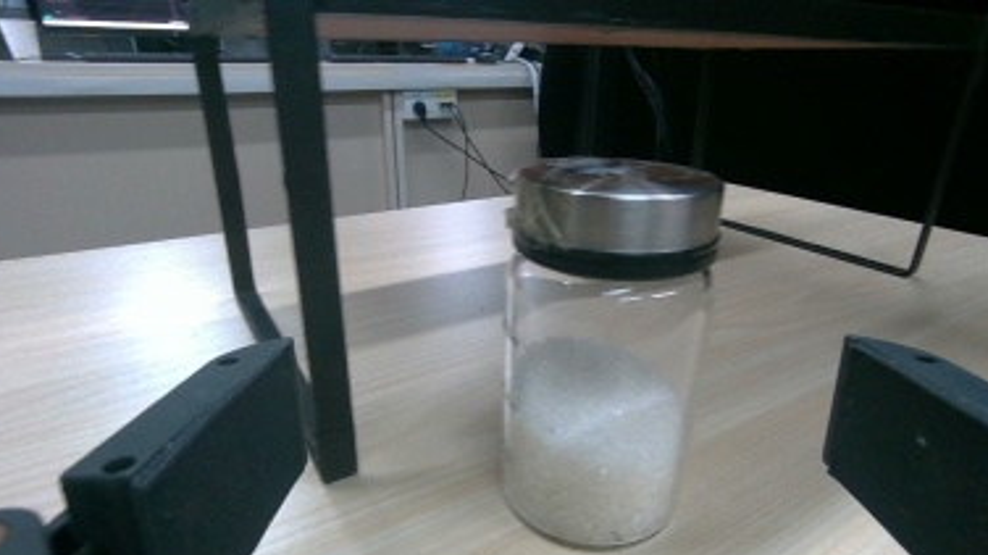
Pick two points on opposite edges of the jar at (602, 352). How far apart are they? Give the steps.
Actual size ≈ 6.2 cm
Opposite edges: (507, 345), (693, 360)
Size in pixels = √((693 − 507)² + (360 − 345)²) = 187 px
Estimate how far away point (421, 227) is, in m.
0.637
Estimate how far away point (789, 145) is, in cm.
115.2
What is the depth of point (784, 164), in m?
1.167
